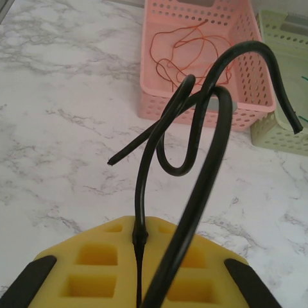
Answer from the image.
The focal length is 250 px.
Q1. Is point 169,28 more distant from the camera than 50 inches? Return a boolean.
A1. false

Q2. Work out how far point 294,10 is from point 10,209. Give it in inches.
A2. 28

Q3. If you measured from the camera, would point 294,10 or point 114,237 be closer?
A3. point 114,237

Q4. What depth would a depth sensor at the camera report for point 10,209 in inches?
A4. 13

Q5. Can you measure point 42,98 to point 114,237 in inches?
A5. 16

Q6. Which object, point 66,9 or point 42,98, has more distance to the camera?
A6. point 66,9

